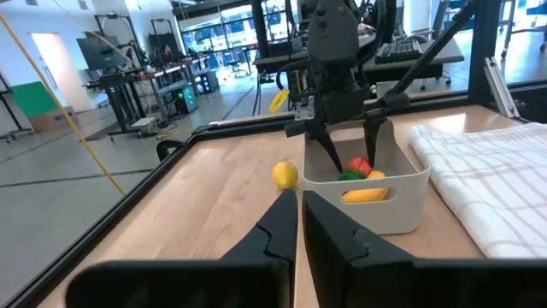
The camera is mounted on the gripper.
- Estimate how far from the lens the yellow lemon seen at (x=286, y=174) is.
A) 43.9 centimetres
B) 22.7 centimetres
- A
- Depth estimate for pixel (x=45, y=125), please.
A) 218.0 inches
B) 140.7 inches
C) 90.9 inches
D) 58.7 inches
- A
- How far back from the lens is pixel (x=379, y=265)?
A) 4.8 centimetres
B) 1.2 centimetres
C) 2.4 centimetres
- A
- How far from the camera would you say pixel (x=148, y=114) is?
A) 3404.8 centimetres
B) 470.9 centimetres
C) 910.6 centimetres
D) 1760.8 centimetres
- B
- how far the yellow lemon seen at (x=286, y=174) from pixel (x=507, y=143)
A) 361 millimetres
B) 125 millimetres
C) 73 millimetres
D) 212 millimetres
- A
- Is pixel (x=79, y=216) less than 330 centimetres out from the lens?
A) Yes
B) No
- A
